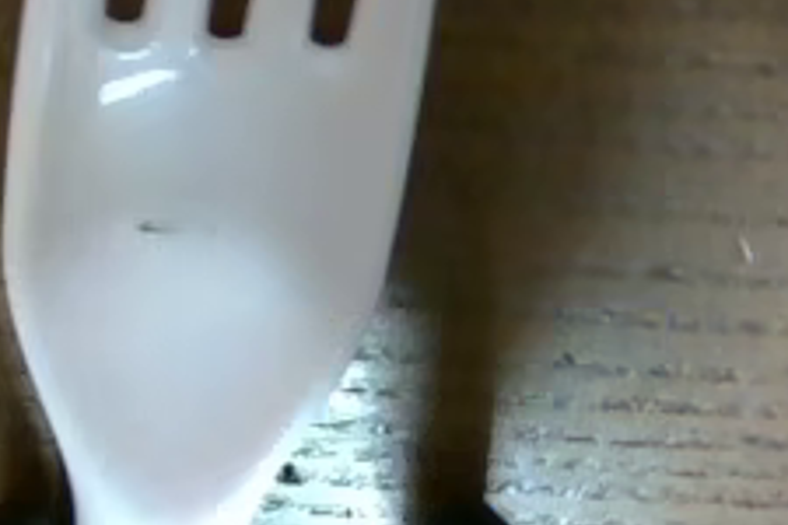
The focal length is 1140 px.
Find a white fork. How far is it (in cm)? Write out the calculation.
Pixel: (204, 152)
Edges: (9, 189), (390, 243)
Span in the image = √((390 - 9)² + (243 - 189)²) = 385 px
Actual span ≈ 2.5 cm
Depth = focal length · actual span / span in the image = 1140 · 2.5 / 385 = 7.4 cm
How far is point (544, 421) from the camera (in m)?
0.089
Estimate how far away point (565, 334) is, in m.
0.085
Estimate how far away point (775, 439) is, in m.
0.091
